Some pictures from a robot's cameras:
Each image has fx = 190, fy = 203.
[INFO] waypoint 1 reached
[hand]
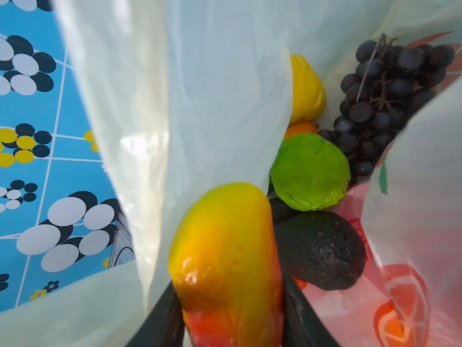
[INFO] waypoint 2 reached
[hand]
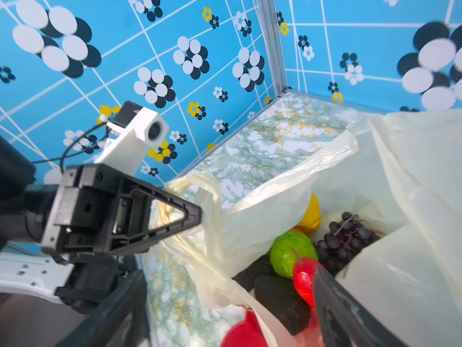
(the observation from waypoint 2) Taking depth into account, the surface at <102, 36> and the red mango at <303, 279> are 627 millimetres apart.
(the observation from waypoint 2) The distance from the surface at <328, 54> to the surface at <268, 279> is 604 millimetres.
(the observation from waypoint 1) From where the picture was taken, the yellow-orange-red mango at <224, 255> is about 70 millimetres away.
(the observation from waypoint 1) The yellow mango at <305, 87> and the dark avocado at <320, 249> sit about 148 millimetres from each other.
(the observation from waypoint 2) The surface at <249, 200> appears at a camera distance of 198 millimetres.
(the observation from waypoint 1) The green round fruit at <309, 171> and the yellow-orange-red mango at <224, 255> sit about 123 millimetres from each other.
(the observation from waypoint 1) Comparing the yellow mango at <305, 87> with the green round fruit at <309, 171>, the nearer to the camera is the green round fruit.
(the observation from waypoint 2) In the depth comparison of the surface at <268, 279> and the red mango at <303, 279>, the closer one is the red mango at <303, 279>.
